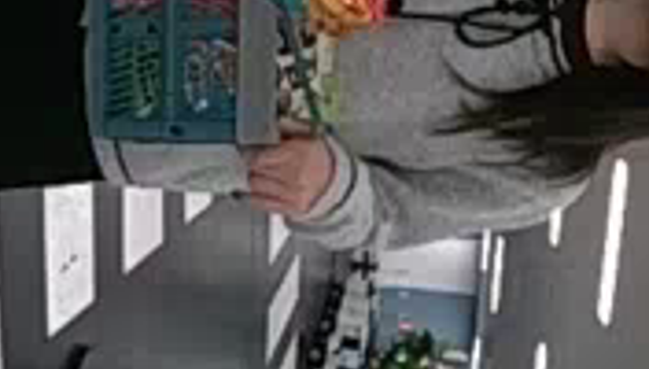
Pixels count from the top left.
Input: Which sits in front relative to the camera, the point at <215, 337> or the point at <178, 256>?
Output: the point at <178, 256>
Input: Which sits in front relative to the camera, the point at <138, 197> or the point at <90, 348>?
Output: the point at <90, 348>
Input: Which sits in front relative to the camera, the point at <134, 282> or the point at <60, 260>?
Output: the point at <60, 260>
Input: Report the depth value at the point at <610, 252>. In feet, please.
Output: around 21.3 feet
